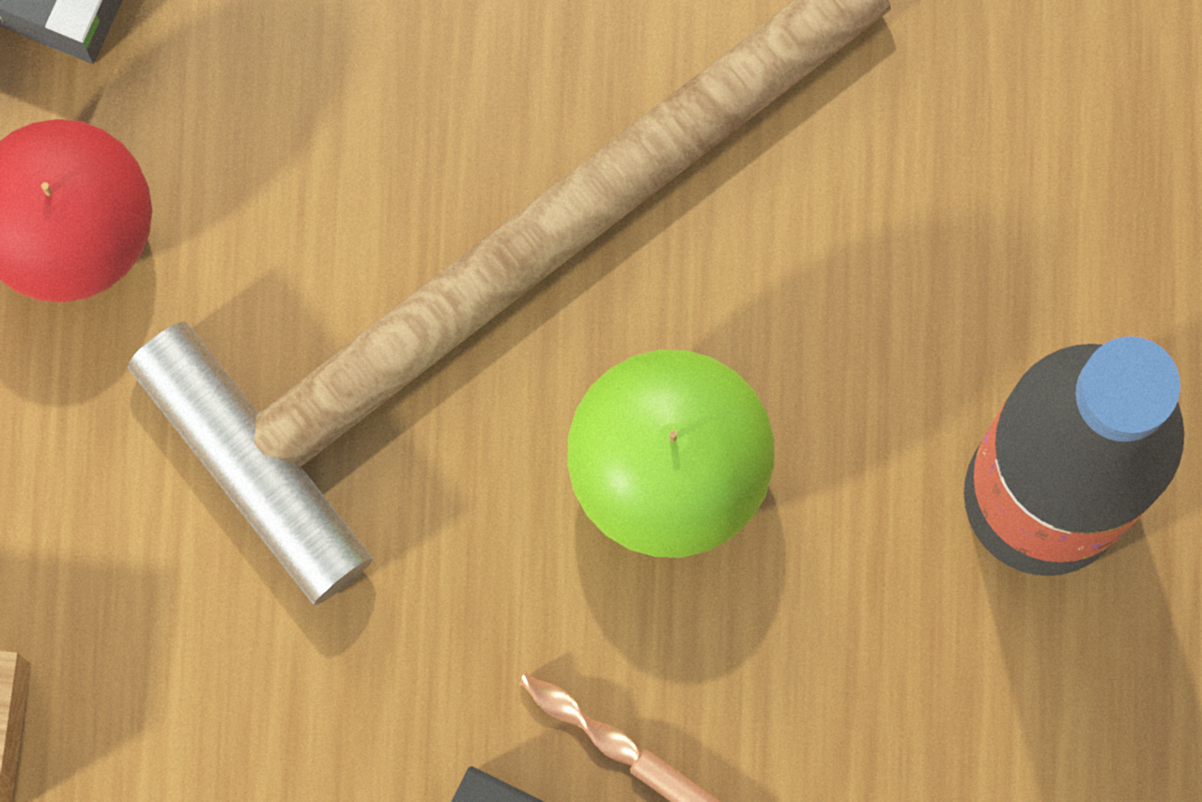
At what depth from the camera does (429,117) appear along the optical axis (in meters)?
1.486

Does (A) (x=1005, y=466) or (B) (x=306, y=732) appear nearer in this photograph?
(A) (x=1005, y=466)

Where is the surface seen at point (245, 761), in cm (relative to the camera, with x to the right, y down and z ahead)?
(-12.7, 12.9, 144.6)

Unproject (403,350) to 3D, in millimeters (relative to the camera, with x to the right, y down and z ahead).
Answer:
(-71, -18, 1446)

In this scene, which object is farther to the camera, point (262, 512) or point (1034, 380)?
point (262, 512)

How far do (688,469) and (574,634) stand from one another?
0.092 metres

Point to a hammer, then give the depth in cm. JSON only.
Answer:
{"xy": [461, 300], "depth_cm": 144.9}

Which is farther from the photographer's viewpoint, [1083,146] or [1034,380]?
[1083,146]

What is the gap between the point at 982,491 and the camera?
4.607 feet

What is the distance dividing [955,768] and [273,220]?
319 mm

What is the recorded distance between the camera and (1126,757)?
1.448 meters

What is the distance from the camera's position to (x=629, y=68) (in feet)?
4.888

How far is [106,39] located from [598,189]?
194 millimetres

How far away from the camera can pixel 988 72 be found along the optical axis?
1.490 meters

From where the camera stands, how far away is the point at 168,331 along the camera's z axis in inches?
56.97

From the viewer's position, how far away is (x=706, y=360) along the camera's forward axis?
55.96 inches

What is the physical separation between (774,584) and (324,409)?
0.174 meters

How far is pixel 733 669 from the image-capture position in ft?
4.766
